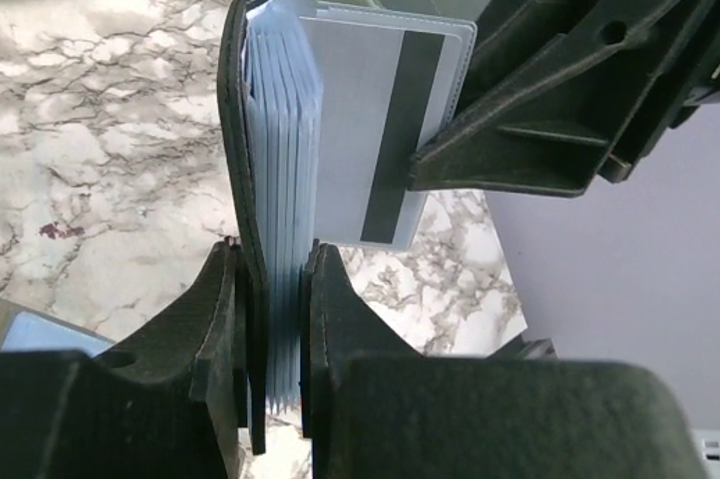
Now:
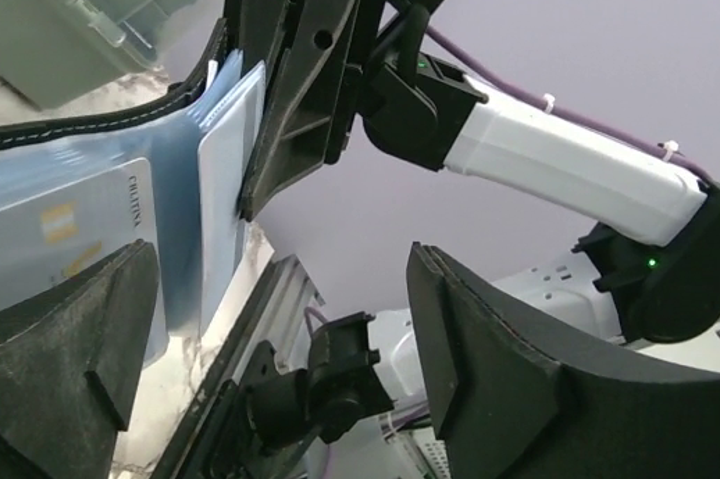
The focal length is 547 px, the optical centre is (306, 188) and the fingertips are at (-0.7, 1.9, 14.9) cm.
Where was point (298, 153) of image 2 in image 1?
[542, 167]
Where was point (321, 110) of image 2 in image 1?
[596, 129]
